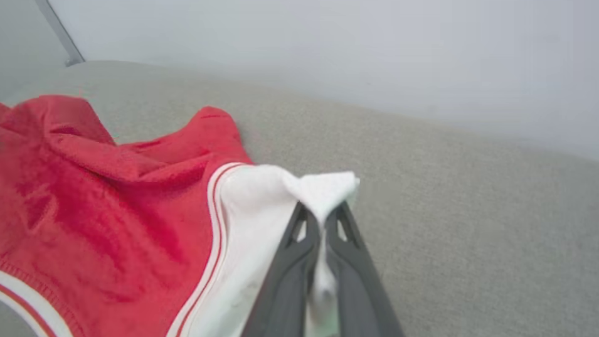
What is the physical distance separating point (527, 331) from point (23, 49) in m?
1.317

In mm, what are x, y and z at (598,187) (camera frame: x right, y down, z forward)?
(333, 21, 310)

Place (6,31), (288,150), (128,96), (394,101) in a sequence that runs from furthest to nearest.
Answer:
(6,31)
(394,101)
(128,96)
(288,150)

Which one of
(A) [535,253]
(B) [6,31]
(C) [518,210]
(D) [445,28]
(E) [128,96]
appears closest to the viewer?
(A) [535,253]

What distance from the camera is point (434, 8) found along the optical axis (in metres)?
0.473

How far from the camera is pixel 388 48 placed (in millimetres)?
550

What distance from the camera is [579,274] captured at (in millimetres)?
242

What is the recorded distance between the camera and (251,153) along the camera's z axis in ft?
1.264

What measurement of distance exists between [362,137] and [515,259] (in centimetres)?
21.7

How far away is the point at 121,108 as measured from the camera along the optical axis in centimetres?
50.1

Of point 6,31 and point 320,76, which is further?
point 6,31

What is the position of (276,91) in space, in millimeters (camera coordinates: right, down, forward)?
(-37, -128, 518)

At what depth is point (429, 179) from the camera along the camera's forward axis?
329 millimetres

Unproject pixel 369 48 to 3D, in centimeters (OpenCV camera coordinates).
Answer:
(12.9, -22.3, 56.8)

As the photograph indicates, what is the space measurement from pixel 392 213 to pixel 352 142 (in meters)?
0.120

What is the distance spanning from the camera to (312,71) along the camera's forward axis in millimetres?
663

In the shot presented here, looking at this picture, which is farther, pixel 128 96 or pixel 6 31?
pixel 6 31

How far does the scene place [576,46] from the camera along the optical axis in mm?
411

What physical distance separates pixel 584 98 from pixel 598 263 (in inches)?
13.06

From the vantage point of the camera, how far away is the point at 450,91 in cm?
54.5

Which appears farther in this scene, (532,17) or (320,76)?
(320,76)

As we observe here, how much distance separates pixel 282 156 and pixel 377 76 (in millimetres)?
325

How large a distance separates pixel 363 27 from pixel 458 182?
354 millimetres
